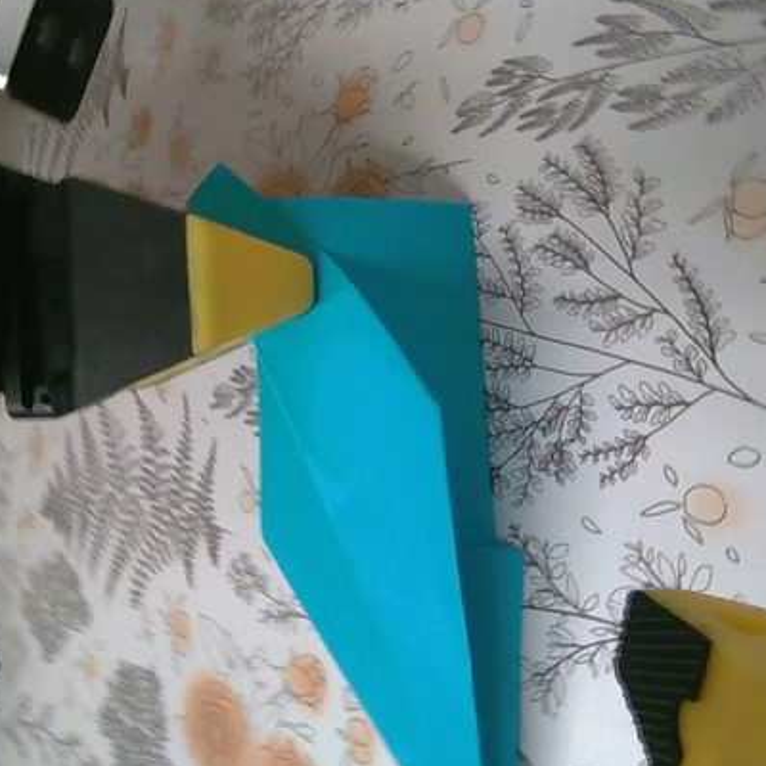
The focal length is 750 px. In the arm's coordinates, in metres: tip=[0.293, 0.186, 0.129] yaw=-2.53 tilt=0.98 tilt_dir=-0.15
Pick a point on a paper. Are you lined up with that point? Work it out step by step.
Paper: at (405, 301)
Spot straight below the gripper: (674, 551)
Error right in the picture ≈ -0.054 m
Error up in the picture ≈ 0.065 m
Picture right, in the arm's axes = (cos(yaw), sin(yaw)) = (cos(-2.53), sin(-2.53)) = (-0.819, -0.574)
Picture up, in the arm's axes = (-sin(yaw), cos(yaw)) = (0.574, -0.819)
Move = error right × picture right + error up × picture up = -0.054 × (-0.819, -0.574) + 0.065 × (0.574, -0.819) = (0.082, -0.022) m
Goal = tip + move = (0.293, 0.186) + (0.082, -0.022) = (0.375, 0.164) m
Distance to move = √(0.082² + (-0.022)²) = 0.085 m
Lined up (within 0.02 m)? 0.085 ≥ 0.02, so no
